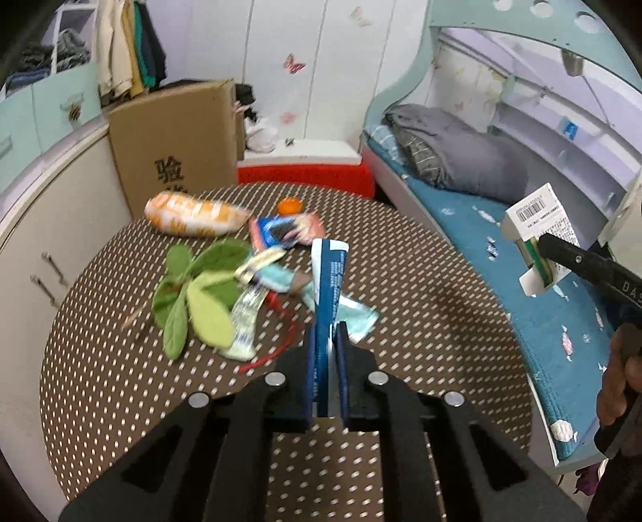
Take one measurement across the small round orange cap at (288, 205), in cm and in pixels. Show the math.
Real size ≈ 3.7 cm
Edge pixels: (276, 207), (303, 204)
Apparent size = √((303 − 276)² + (207 − 204)²) = 27 px
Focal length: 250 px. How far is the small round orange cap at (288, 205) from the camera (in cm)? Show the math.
Depth = focal length × real size / apparent size = 250 × 3.7 / 27 = 34.3 cm
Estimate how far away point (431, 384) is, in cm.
18.7
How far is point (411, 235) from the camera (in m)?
0.326
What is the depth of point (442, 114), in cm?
127.2
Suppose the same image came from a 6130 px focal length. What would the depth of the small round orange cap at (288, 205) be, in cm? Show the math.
Depth = focal length × real size / apparent size = 6130 × 3.7 / 27 = 840.0 cm
